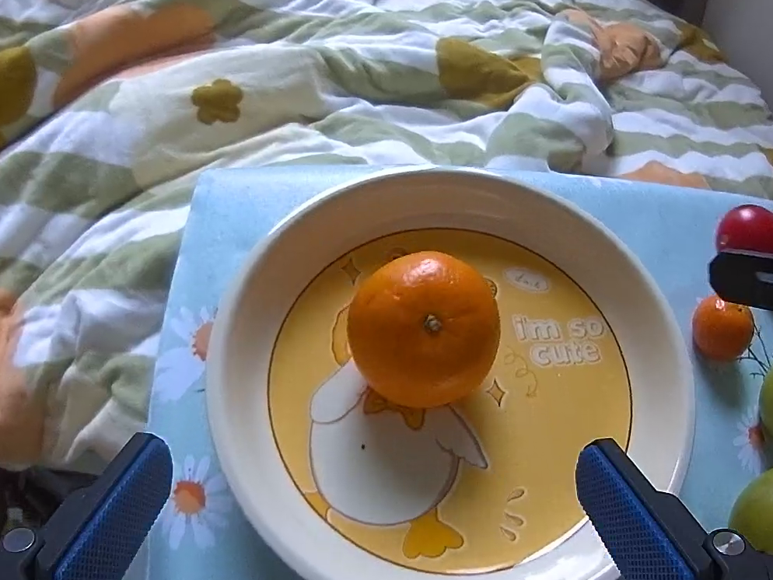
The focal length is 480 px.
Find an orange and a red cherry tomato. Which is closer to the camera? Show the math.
Orange: pixel (424, 319), depth ≈ 16.7 cm
Red cherry tomato: pixel (749, 227), depth ≈ 13.2 cm
Compare the depths: 13.2 < 16.7
Closer: red cherry tomato
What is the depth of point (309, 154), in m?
0.521
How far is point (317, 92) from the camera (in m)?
0.576
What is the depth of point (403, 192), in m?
0.228
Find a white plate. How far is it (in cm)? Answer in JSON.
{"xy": [334, 224], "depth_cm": 21.9}
